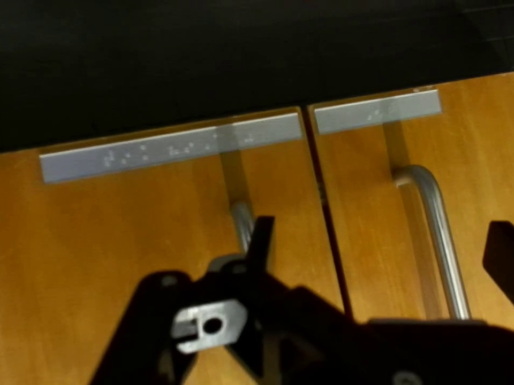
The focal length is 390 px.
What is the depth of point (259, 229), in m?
0.142
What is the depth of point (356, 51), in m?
0.586
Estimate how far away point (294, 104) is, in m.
0.561
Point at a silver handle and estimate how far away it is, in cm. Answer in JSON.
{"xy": [413, 174], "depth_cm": 19.9}
